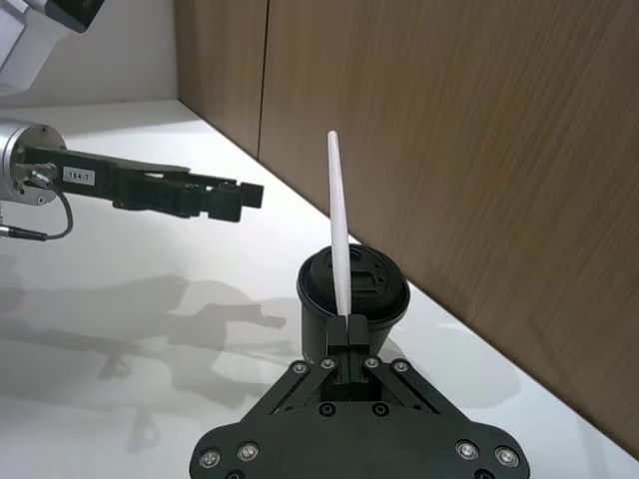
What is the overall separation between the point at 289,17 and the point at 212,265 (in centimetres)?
34.7

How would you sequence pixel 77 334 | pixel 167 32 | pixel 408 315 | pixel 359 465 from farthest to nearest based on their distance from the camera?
1. pixel 167 32
2. pixel 408 315
3. pixel 77 334
4. pixel 359 465

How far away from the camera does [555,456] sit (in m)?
0.317

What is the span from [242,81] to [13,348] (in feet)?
1.681

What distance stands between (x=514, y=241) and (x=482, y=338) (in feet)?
0.392

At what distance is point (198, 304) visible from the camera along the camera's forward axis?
1.293 ft

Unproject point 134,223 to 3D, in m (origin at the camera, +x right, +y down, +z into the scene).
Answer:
(-0.233, -0.021, 0.487)

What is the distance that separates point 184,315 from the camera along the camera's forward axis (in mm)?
380

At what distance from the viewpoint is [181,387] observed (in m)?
0.320

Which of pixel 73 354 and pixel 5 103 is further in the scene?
pixel 5 103

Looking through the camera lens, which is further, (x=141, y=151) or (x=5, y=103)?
(x=5, y=103)

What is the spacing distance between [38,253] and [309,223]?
1.048ft

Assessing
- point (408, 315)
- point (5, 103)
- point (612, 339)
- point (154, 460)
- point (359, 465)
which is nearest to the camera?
point (359, 465)

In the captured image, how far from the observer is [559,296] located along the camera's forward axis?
1.112 ft

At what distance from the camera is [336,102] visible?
494mm

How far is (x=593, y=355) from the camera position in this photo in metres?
0.330

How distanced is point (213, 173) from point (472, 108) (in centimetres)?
41.6

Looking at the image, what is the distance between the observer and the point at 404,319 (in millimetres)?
421

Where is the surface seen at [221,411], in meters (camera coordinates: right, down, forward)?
(-0.079, 0.136, 0.307)

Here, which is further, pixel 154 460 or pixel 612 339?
pixel 612 339

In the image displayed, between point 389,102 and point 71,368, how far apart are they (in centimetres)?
39.4

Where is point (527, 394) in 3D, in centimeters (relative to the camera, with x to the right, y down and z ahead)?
(19.2, 14.5, 36.3)

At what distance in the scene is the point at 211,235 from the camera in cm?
49.1
